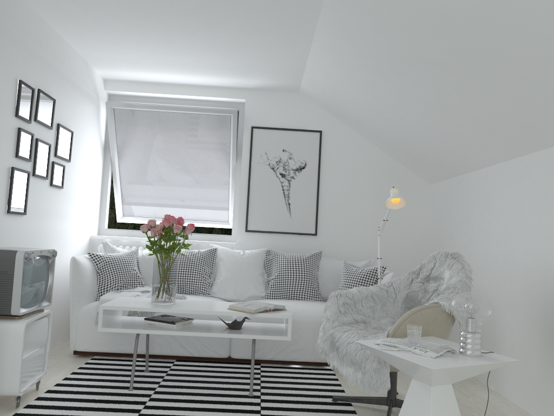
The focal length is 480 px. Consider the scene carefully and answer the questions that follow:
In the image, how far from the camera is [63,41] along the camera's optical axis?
382 cm

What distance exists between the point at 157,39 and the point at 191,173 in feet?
5.35

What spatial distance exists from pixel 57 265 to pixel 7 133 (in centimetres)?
129

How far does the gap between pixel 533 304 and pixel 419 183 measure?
2.11 meters

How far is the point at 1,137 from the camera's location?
3.01 m

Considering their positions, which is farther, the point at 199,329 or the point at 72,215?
the point at 72,215

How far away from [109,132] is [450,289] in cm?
362

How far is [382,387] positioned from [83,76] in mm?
3569

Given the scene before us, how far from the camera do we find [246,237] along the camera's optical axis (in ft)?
15.8

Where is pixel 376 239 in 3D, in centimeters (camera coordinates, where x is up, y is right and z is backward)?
(-32, 101, -486)

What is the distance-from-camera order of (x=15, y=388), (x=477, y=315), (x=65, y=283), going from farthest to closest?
(x=65, y=283) → (x=15, y=388) → (x=477, y=315)

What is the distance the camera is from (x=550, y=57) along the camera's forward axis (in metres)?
2.21

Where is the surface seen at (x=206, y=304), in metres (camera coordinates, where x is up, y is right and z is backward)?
(-0.66, -0.49, -3.30)

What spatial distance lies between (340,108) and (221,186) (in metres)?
1.51

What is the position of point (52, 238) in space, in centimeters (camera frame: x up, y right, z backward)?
(-24, -179, -384)

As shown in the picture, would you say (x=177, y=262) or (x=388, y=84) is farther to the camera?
(x=388, y=84)

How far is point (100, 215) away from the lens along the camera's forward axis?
4.91m

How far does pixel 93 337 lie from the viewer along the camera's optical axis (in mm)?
3652

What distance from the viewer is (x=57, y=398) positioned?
2.77 meters

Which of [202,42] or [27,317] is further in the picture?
[202,42]

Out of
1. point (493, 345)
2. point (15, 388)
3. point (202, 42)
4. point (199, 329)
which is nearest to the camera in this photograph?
point (15, 388)

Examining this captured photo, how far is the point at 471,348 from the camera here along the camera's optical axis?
6.90 ft

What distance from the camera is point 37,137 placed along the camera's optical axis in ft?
11.4
